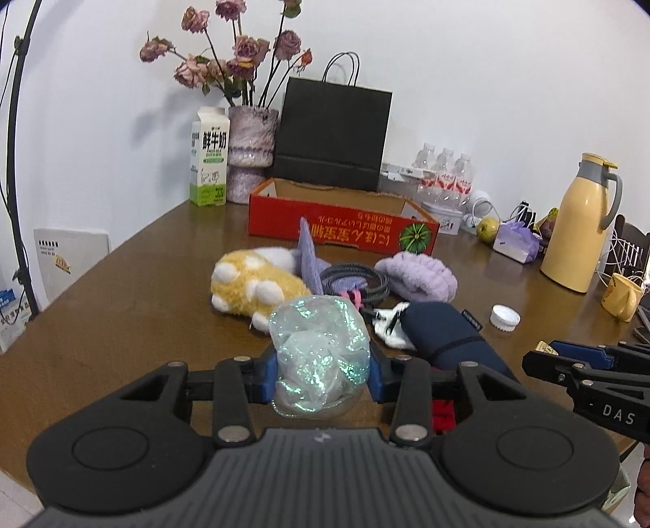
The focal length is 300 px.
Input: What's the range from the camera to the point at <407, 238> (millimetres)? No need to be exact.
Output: Roughly 503 millimetres.
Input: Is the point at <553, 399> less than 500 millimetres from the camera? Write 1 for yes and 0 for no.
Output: 1
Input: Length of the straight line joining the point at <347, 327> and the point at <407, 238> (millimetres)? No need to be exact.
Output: Roughly 396 millimetres.
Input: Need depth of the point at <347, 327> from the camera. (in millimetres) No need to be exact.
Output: Roughly 138 millimetres.
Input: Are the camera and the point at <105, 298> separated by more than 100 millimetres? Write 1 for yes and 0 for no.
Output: 1
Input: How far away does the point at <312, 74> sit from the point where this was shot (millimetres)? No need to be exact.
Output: Roughly 687 millimetres.
